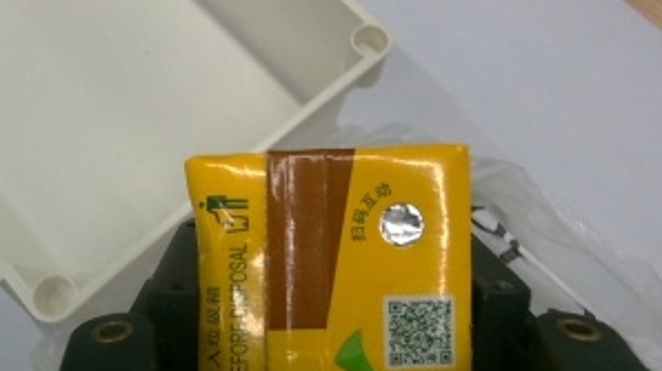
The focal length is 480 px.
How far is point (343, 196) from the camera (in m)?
0.074
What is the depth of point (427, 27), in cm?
31.4
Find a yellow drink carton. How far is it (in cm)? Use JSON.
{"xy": [332, 312], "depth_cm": 7.4}
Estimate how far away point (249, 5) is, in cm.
29.2
